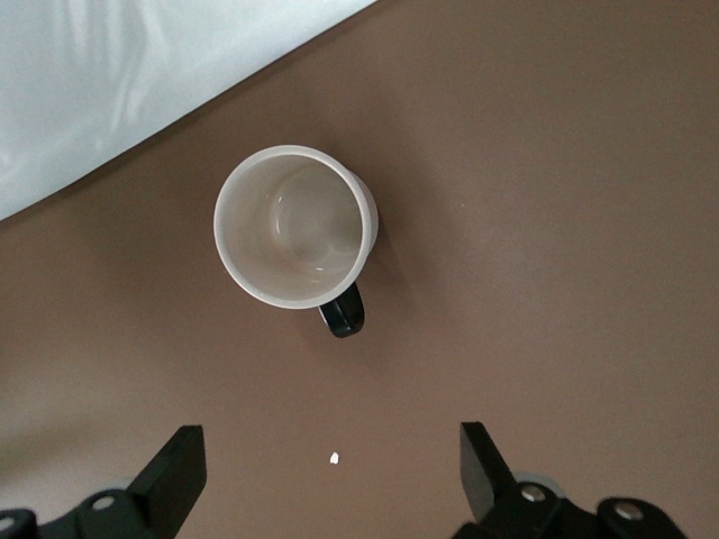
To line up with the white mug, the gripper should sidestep left.
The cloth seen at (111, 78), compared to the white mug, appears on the left side in the image.
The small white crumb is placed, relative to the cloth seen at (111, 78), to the right in this shot.
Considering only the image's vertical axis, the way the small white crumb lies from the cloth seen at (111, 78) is down.
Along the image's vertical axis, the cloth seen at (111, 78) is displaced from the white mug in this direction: up.
